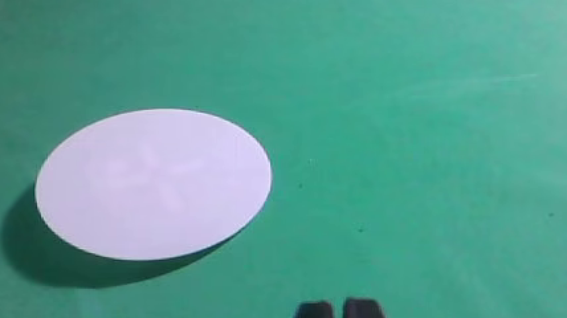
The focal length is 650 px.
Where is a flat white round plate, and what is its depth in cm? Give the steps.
Location: (154, 183)
Edges: (36, 184), (270, 184)
Apparent size = 270 - 36 = 234 px
Actual size: about 11.8 cm
Distance = focal length * actual size / apparent size = 650 * 11.8 / 234 = 32.8 cm
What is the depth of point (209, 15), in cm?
50.4
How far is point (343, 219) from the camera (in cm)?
31.9
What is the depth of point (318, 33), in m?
0.468
